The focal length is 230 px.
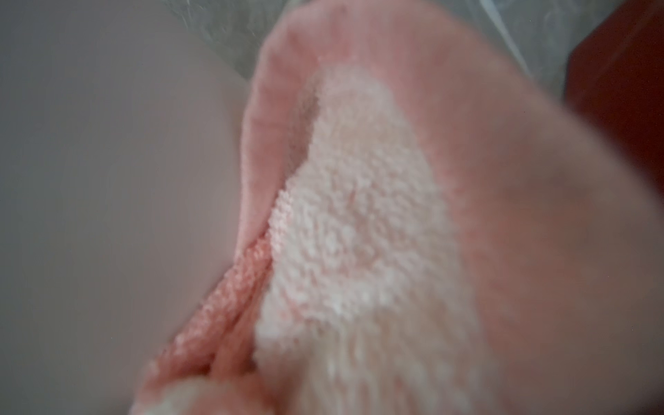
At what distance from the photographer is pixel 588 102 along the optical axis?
0.103 meters

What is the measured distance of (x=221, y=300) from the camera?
70 mm

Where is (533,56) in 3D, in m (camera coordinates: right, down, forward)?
(0.112, -0.073, 0.125)

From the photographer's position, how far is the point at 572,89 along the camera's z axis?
0.367 feet

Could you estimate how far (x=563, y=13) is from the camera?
123 millimetres

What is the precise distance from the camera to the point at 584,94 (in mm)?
105

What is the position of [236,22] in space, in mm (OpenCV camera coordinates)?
(-77, -147, 205)

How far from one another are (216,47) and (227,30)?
1.7 cm

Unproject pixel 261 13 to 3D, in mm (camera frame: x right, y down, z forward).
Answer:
(-53, -149, 196)

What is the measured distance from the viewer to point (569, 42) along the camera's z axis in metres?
0.120

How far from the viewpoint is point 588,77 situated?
0.105m

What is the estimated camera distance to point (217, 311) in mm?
69

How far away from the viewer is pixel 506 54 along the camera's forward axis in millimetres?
129
